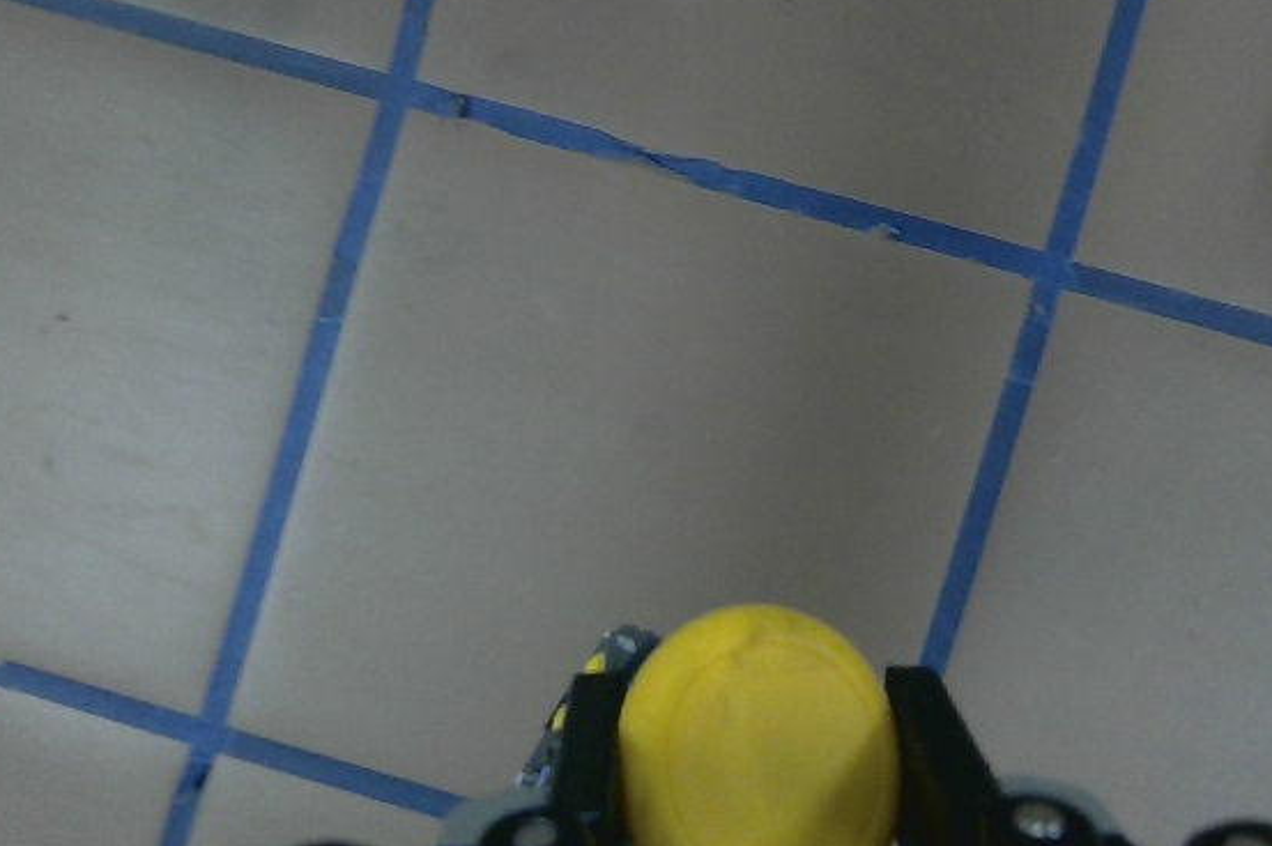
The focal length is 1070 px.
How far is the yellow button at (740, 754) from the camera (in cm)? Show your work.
True span ≈ 3.6 cm
Edge pixels: (622, 754), (895, 754)
Span in pixels = 895 - 622 = 273 px
Depth = focal length × true span / span in pixels = 1070 × 3.6 / 273 = 14.1 cm
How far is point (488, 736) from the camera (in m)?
0.380
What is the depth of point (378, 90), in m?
0.373
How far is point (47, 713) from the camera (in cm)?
38.5
